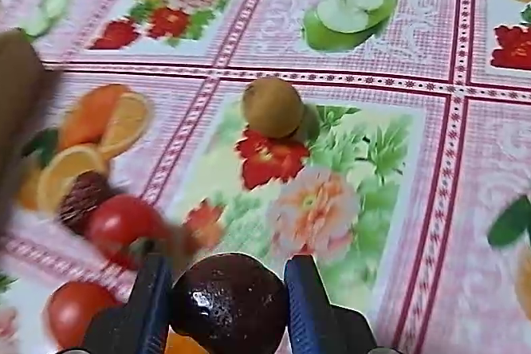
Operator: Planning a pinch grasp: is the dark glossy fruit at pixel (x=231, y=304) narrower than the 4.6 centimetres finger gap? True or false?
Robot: True.
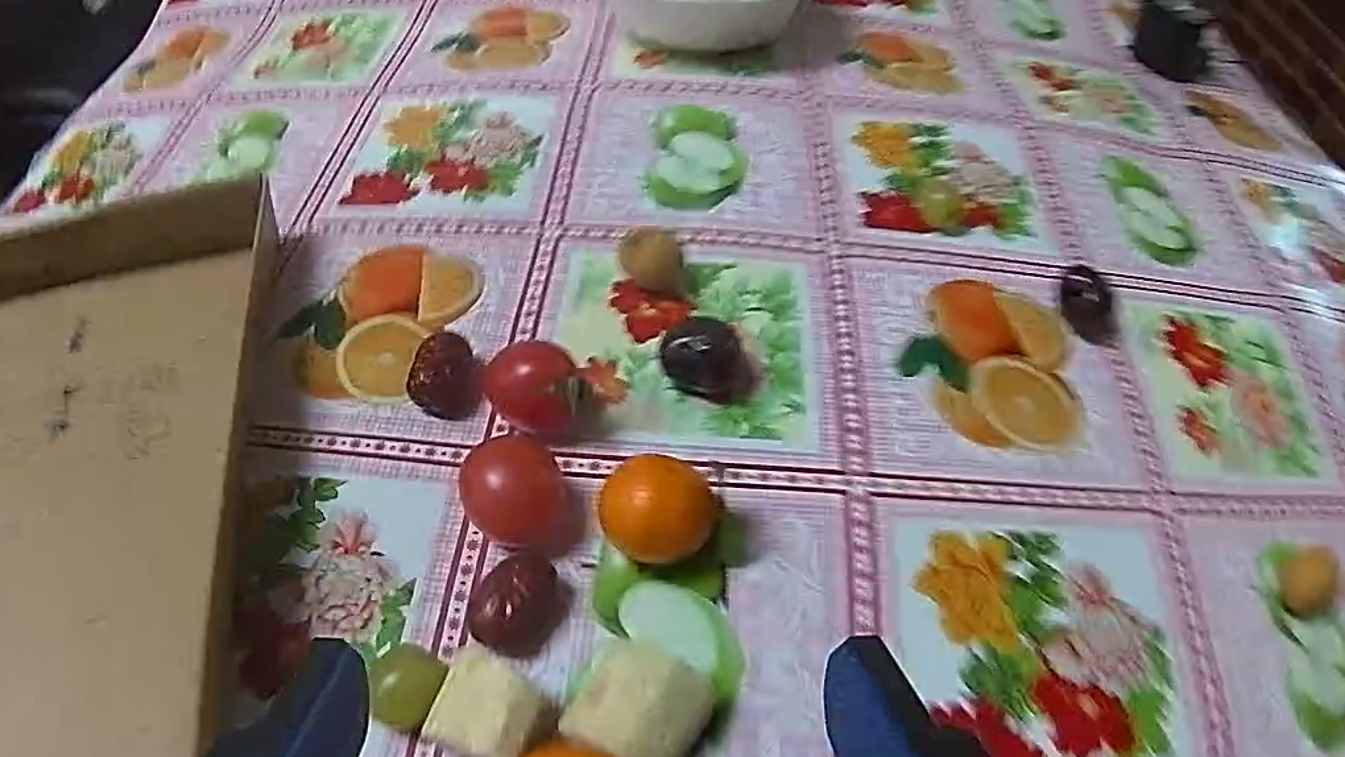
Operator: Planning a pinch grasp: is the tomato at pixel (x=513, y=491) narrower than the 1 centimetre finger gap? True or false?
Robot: False.
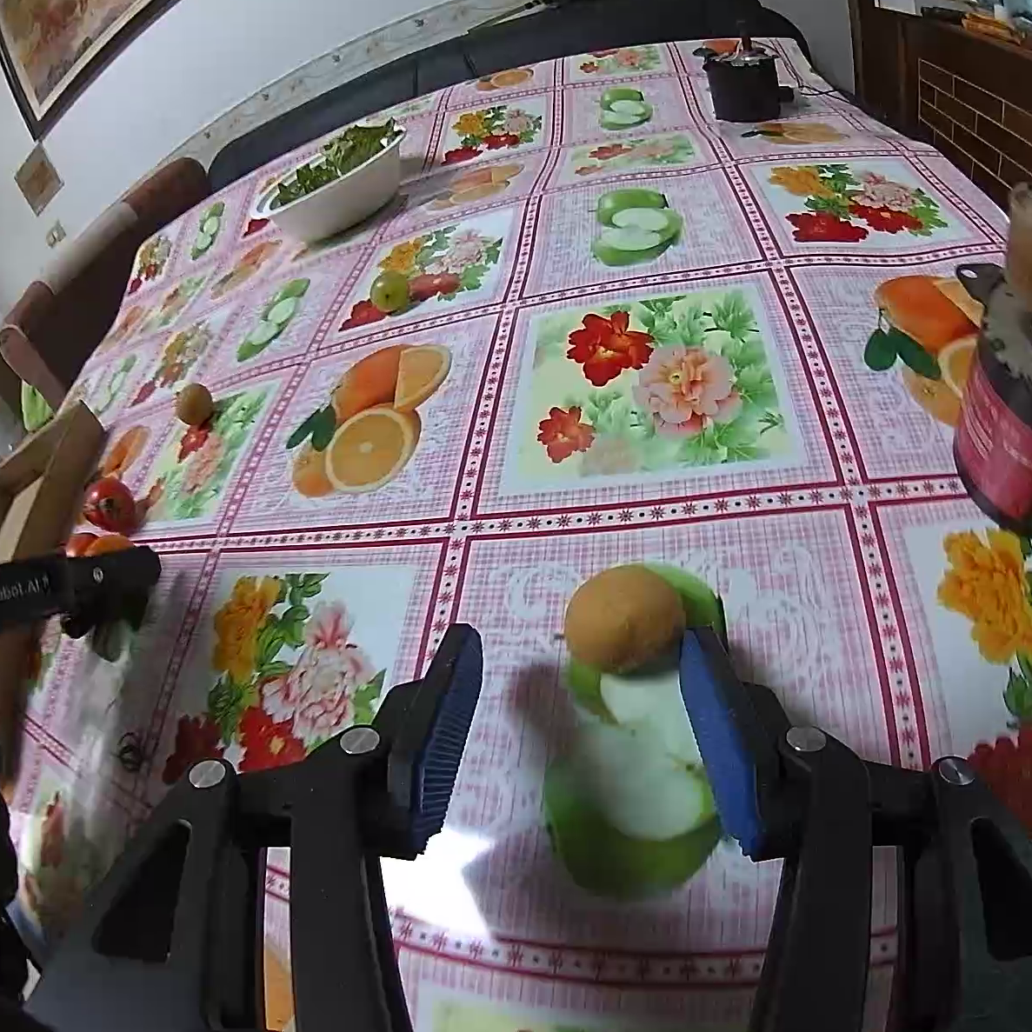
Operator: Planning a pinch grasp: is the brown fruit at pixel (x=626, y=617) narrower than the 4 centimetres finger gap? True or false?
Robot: True.
